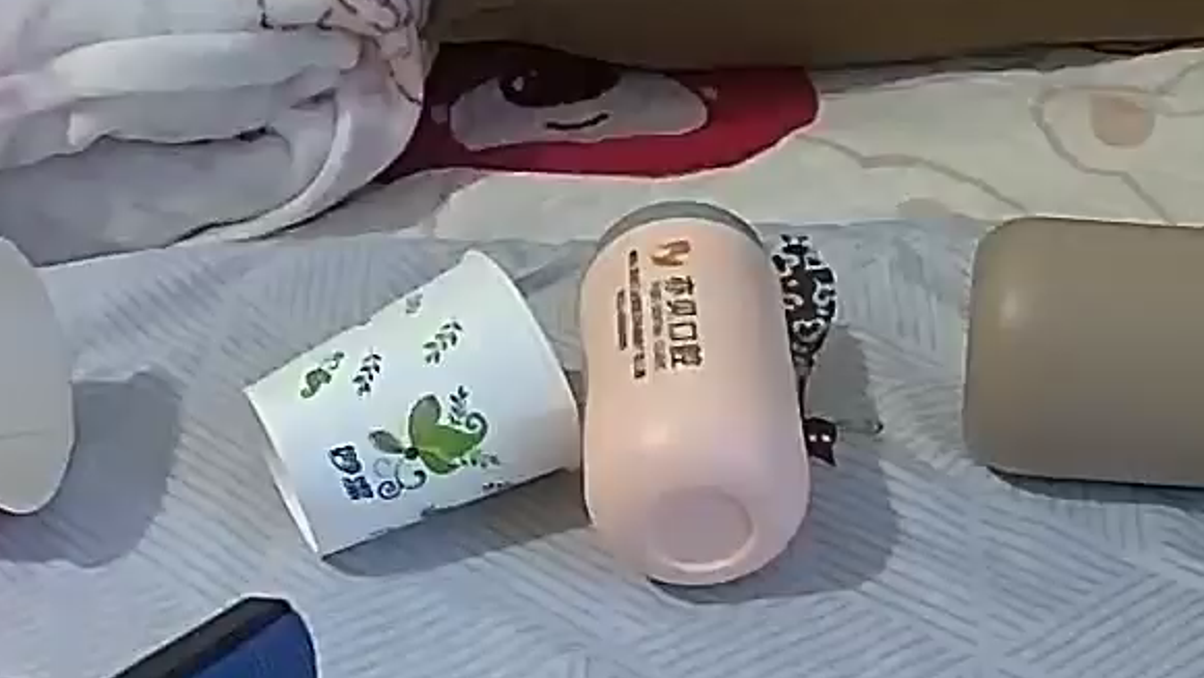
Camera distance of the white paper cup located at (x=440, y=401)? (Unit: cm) 40.9cm
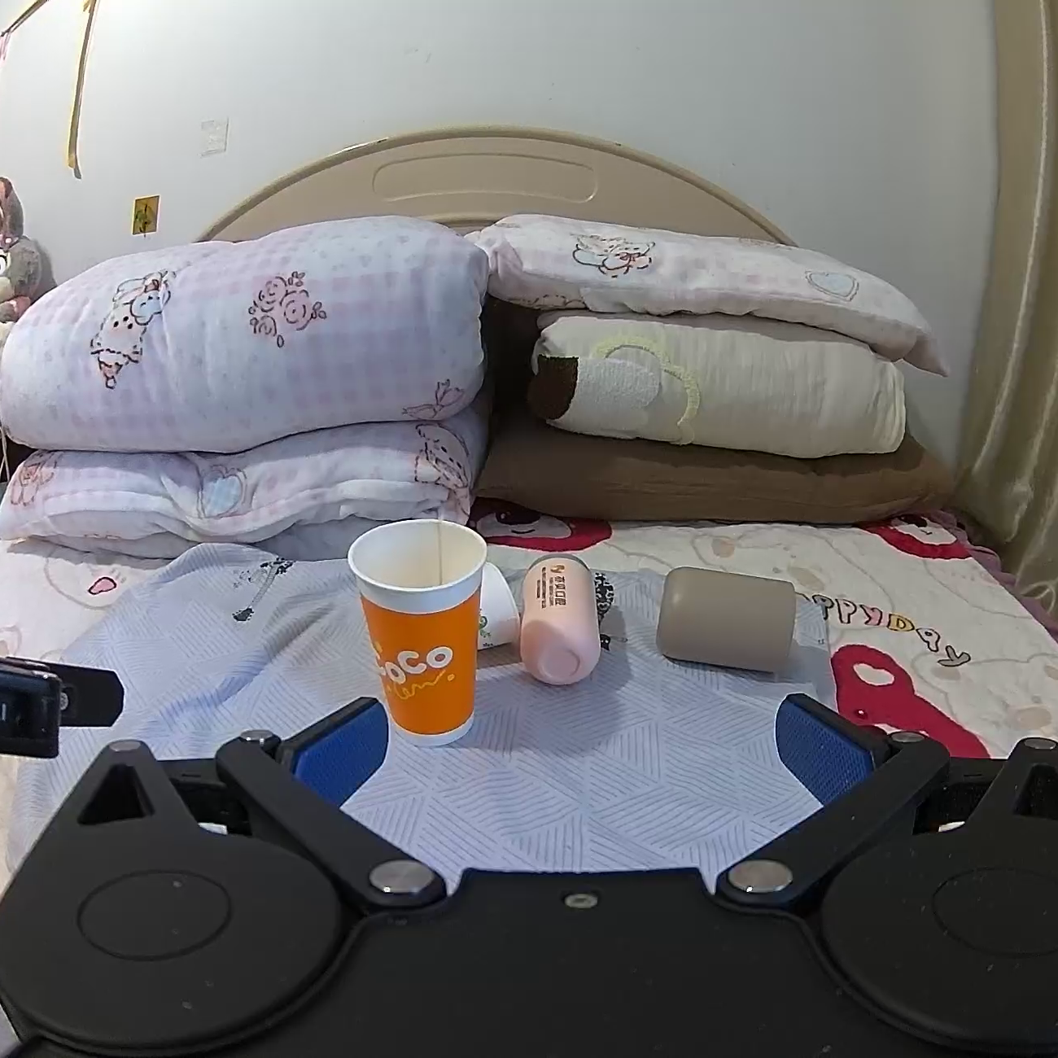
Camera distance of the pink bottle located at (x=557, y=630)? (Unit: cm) 43.5cm
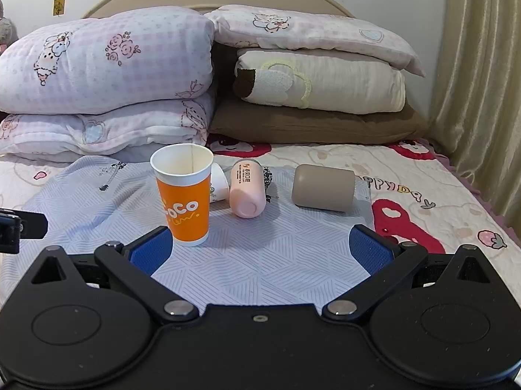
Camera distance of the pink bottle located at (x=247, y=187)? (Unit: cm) 44.1cm
